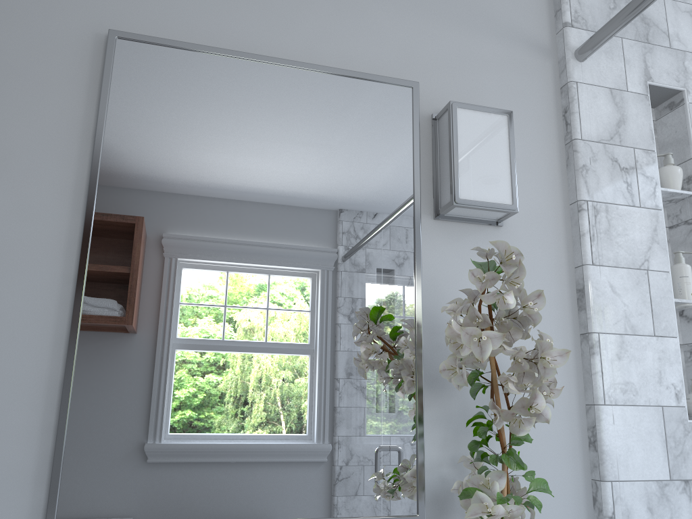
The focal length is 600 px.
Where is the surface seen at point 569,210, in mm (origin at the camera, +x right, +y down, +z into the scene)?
(557, -122, 1495)

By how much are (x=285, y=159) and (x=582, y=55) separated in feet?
2.76

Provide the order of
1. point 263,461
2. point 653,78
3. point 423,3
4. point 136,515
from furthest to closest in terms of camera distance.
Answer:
1. point 653,78
2. point 423,3
3. point 263,461
4. point 136,515

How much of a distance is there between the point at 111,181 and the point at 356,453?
72cm

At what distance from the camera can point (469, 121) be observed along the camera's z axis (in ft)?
4.49

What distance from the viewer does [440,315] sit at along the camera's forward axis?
4.37 ft

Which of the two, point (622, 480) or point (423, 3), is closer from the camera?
point (423, 3)

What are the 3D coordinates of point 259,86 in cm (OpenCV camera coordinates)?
(-19, -38, 131)

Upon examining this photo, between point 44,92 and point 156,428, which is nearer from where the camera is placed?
point 156,428

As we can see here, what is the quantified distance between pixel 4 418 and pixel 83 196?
0.43 m

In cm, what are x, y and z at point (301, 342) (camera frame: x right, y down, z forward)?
(-9, 17, 121)

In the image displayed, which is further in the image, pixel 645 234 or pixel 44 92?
pixel 645 234

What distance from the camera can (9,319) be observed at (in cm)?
110

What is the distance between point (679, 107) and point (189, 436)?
500 centimetres

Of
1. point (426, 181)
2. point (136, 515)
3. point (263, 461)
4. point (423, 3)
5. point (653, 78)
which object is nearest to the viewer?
point (136, 515)

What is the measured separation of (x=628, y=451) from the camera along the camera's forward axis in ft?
12.8

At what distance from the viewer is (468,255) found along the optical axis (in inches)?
54.6

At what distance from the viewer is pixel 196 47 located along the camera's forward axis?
1.29 metres

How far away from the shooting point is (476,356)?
964 mm

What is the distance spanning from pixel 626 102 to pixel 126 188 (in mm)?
4932

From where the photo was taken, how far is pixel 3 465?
40.9 inches

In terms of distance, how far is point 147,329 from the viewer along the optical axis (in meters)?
1.13

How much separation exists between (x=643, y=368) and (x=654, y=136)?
193 cm
